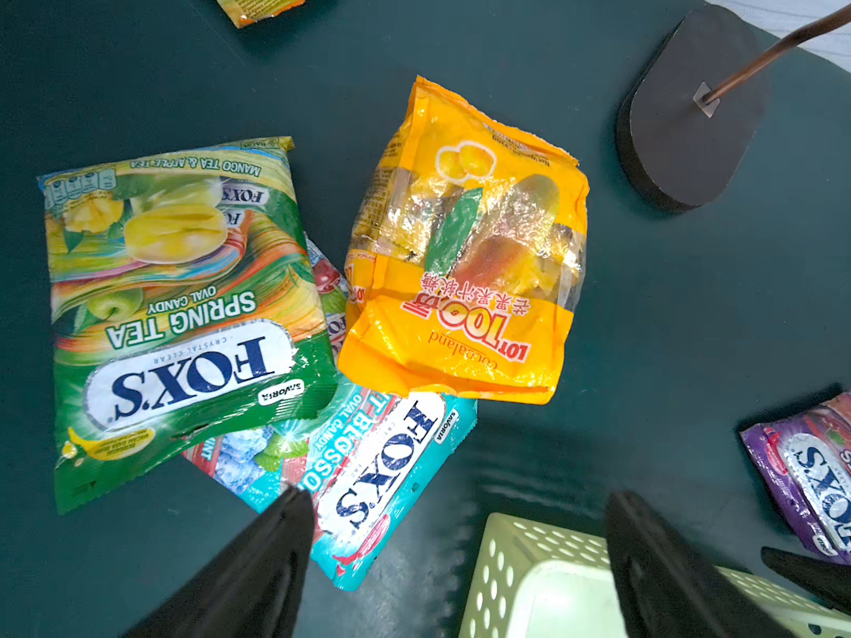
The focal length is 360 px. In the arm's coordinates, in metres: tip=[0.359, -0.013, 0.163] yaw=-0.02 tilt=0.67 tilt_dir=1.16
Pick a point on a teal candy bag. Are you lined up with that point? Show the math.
Teal candy bag: pixel (381, 469)
Where the gripper would land if lowered straight down: (398, 429)
Error right in the picture ~ -0.011 m
Error up in the picture ~ -0.022 m
Picture right, in the arm's axes = (cos(yaw), sin(yaw)) = (cos(-0.02), sin(-0.02)) = (1.000, -0.020)
Picture up, in the arm's axes = (-sin(yaw), cos(yaw)) = (0.020, 1.000)
Move = error right * picture right + error up * picture up = -0.011 * (1.000, -0.020) + (-0.022) * (0.020, 1.000) = (-0.011, -0.022) m
Target = tip + move = (0.359, -0.013) + (-0.011, -0.022) = (0.348, -0.035) m
Distance to move = sqrt((-0.011)**2 + (-0.022)**2) = 0.025 m
Lined up (within 0.02 m)? 0.025 >= 0.02, so no
